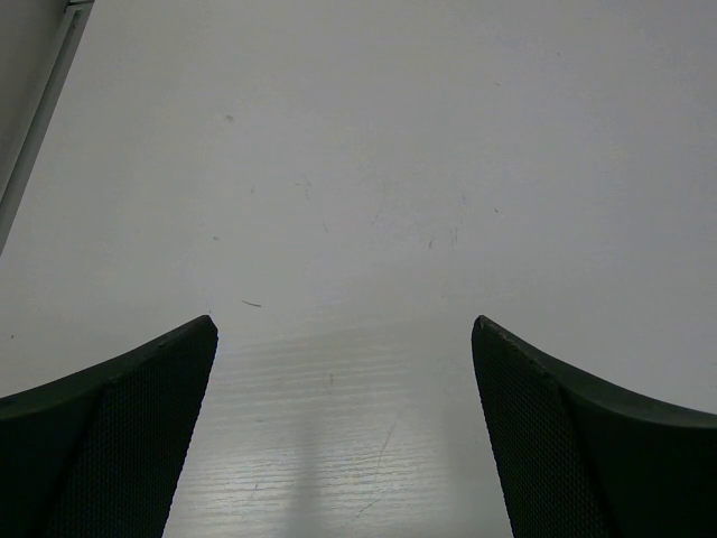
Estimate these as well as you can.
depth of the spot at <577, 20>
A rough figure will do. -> Around 37 cm.
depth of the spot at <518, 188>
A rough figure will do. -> Around 29 cm.
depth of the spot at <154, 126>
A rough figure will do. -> Around 34 cm.
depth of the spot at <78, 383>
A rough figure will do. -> Around 9 cm.
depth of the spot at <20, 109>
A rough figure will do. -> Around 40 cm.
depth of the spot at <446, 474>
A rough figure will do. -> Around 21 cm.
